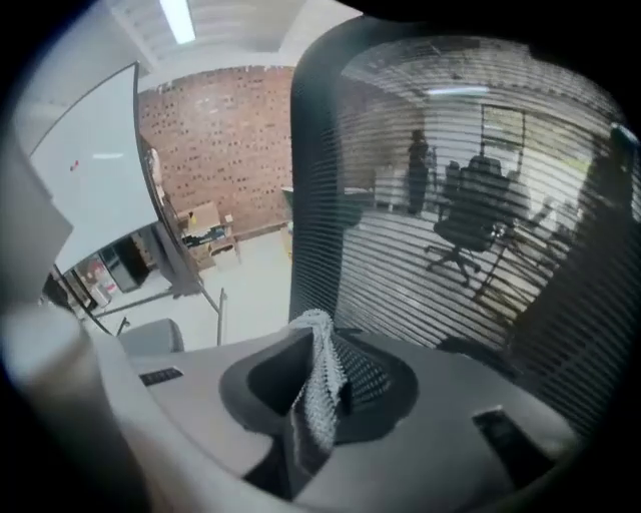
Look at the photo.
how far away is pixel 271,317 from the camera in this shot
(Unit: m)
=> 1.025
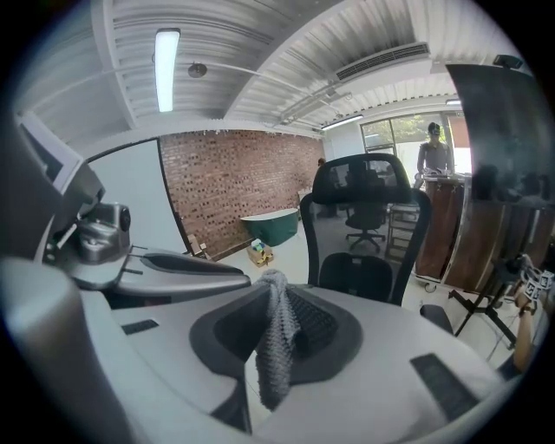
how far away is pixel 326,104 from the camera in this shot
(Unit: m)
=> 2.079
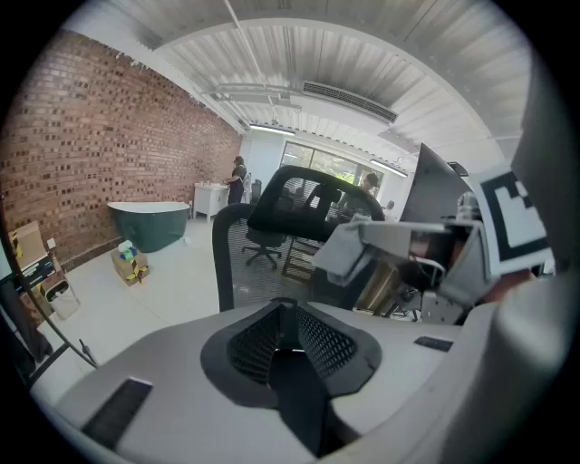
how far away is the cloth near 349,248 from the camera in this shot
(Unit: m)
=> 0.150
